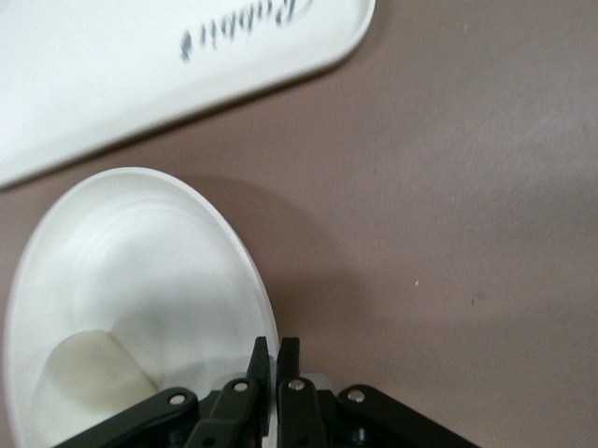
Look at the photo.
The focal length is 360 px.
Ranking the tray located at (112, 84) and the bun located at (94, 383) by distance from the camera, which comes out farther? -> the tray
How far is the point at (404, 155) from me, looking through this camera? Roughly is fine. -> 19cm
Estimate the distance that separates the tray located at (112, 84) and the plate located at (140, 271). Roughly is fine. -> 12cm
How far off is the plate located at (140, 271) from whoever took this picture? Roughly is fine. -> 19cm
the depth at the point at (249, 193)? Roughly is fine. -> 21cm
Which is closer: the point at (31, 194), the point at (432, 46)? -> the point at (432, 46)
